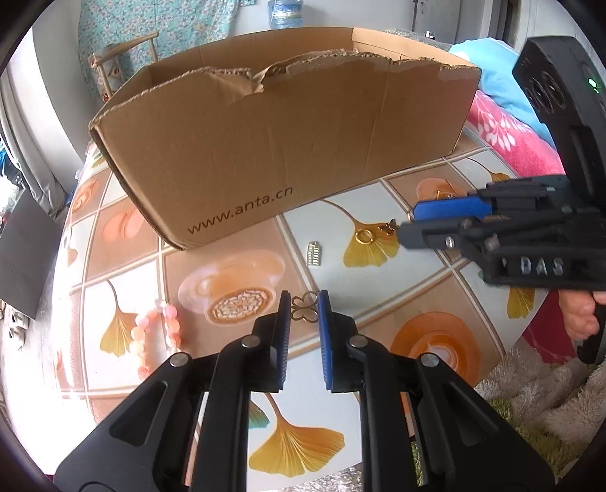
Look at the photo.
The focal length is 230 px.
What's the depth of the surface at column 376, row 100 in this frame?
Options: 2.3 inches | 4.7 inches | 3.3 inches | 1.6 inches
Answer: 4.7 inches
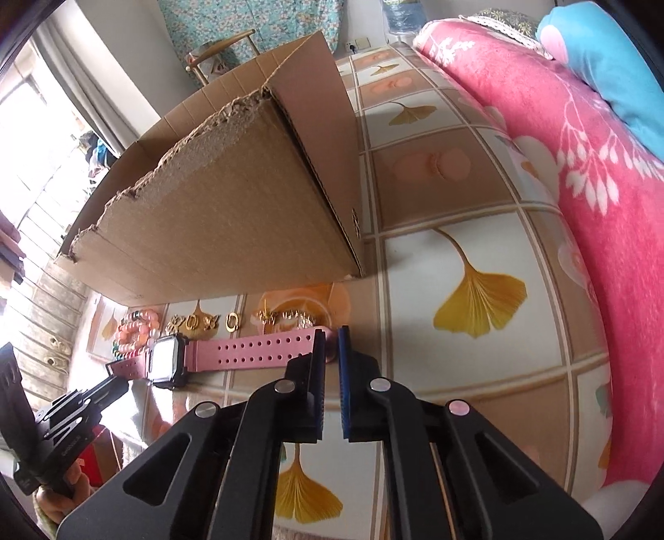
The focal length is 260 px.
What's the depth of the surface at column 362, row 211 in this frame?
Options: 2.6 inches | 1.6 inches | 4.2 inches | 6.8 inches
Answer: 6.8 inches
